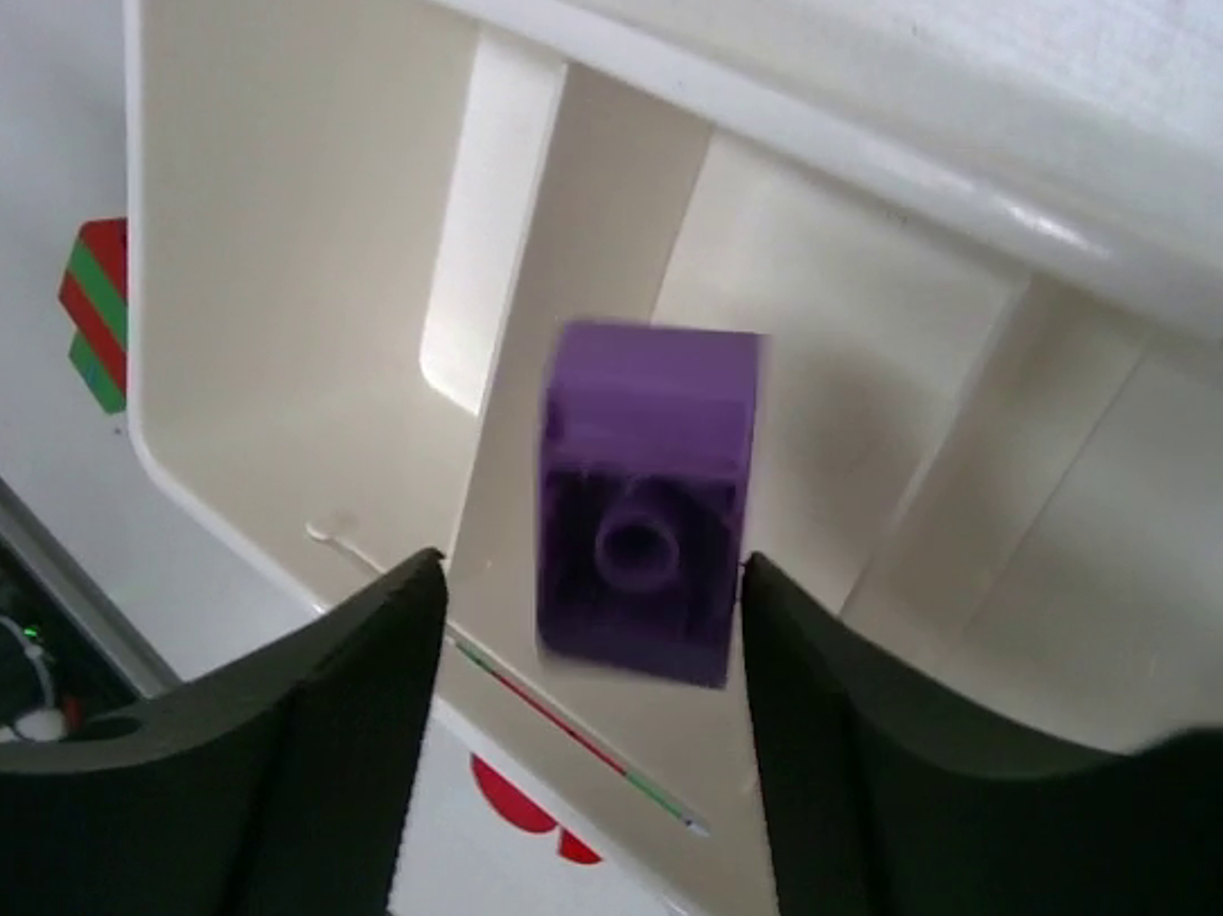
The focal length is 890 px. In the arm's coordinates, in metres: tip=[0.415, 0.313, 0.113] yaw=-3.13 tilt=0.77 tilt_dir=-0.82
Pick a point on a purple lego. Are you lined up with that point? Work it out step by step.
Purple lego: at (644, 459)
Spot straight below the gripper: (590, 571)
Error right in the image ~ 0.012 m
Error up in the image ~ 0.023 m
Image right, in the arm's axes = (cos(yaw), sin(yaw)) = (cos(-3.13), sin(-3.13)) = (-1.000, -0.012)
Image up, in the arm's axes = (-sin(yaw), cos(yaw)) = (0.012, -1.000)
Move = error right * image right + error up * image up = 0.012 * (-1.000, -0.012) + 0.023 * (0.012, -1.000) = (-0.012, -0.023) m
New position = tip + move = (0.415, 0.313) + (-0.012, -0.023) = (0.403, 0.290) m
Distance to move = sqrt((-0.012)**2 + (-0.023)**2) = 0.026 m
Lined up (within 0.02 m)? 0.026 >= 0.02, so no
